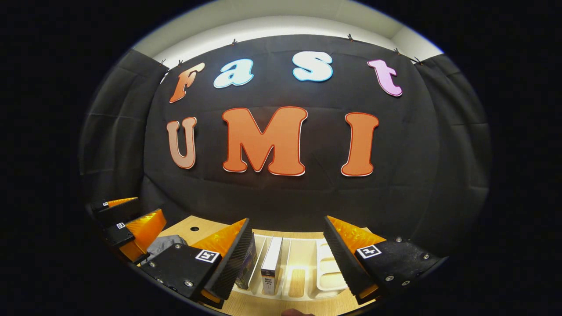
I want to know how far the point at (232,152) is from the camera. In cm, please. 58.6 centimetres
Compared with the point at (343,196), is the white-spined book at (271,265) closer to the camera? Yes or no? yes
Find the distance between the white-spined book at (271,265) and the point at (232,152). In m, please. 0.510 metres
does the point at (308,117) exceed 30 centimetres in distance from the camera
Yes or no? yes
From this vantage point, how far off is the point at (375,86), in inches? 18.6 inches
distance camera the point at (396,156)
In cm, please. 53.1 centimetres
